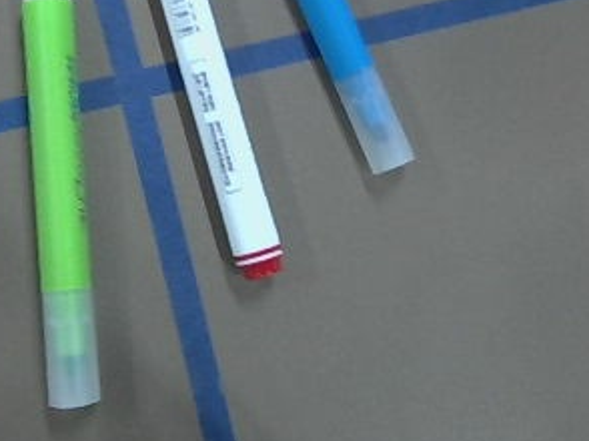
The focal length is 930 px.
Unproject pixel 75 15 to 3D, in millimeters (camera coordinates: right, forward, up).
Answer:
(-72, 298, 67)

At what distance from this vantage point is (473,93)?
1.094 feet

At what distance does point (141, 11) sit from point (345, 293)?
0.117 metres

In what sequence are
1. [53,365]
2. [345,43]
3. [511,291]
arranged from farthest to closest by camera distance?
[511,291] → [345,43] → [53,365]

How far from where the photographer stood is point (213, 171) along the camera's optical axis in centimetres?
29.8

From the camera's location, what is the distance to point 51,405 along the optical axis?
285mm

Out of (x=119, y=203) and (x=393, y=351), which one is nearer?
(x=119, y=203)

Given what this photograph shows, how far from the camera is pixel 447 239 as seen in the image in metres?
0.329

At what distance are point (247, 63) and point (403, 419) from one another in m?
0.131

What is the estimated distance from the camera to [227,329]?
0.307 meters

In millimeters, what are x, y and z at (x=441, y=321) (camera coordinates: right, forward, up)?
(50, 327, -34)

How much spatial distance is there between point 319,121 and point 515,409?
0.392 feet

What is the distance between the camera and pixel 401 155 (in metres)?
0.314

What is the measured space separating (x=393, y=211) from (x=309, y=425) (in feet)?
0.252

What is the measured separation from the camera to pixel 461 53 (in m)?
0.333

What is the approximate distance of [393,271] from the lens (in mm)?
323

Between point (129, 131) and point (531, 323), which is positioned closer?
point (129, 131)

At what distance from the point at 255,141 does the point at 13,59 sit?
0.084m

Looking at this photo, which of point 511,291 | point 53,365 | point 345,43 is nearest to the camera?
point 53,365

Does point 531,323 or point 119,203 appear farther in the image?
point 531,323

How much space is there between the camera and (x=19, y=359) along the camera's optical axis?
11.41 inches

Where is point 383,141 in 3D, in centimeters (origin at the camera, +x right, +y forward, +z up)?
(3.0, 31.3, 2.7)

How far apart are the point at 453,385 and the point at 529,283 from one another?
0.148ft
